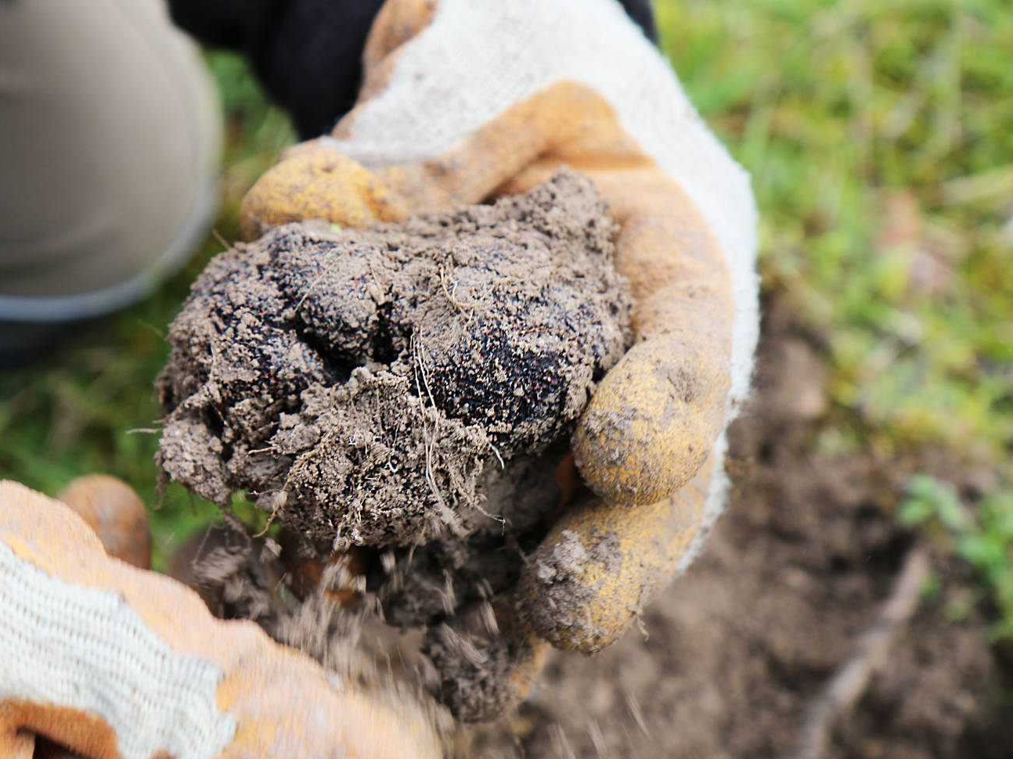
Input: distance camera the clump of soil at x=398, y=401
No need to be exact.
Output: Approx. 6 inches
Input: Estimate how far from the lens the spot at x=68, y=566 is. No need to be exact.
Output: Approx. 6 inches
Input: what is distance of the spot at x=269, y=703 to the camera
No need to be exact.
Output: Approx. 6 inches
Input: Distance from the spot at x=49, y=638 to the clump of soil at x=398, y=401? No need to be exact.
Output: Approx. 3 inches
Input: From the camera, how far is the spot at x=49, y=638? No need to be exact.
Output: Approx. 6 inches
